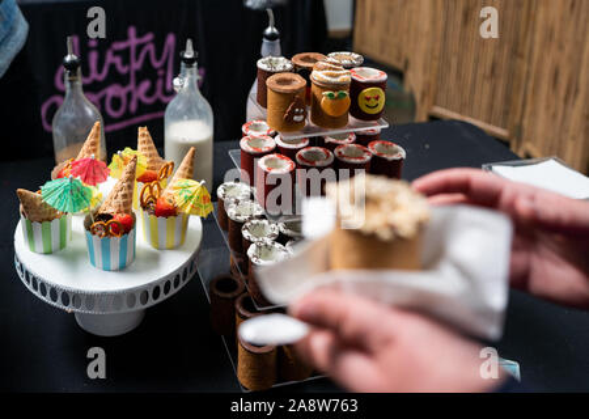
From this vantage point, how far off is the dessert in paper cup @ 114,225?
Around 4.3 ft
Tell me: the dessert display stand @ 107,287 or the glass milk bottle @ 190,121, which is nearer the camera?
The dessert display stand
How much distance separates the camera from the point at 35,100?
Around 7.4 ft
I'd like the distance from the camera to the waffle cone @ 122,191.
Around 4.4 ft
is the point at 409,223 nearer to camera compared to the point at 579,237
Write 1 for yes and 0 for no.
1
If I'm looking through this camera, how far away is the point at 58,225?
Around 4.5 ft
Please give distance of the dessert in paper cup @ 114,225 from the point at 579,237.
Around 1.9 ft
